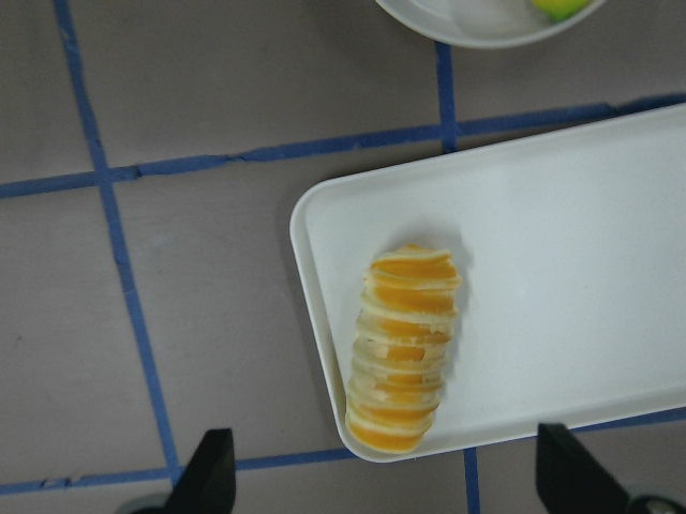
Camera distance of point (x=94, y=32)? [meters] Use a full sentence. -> Point (x=94, y=32) has a depth from the camera of 0.317 meters.
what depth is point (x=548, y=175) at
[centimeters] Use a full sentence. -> From the viewpoint of this photo, point (x=548, y=175) is 33.6 centimeters away.
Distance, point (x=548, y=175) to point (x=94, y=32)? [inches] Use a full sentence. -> Point (x=548, y=175) and point (x=94, y=32) sit about 12.2 inches from each other.
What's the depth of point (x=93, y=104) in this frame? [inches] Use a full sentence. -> Measured from the camera, point (x=93, y=104) is 12.9 inches away.
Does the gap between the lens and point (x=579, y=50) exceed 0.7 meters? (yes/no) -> No.
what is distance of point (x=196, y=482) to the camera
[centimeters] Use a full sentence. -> The z-distance from the camera to point (x=196, y=482) is 11.6 centimeters.
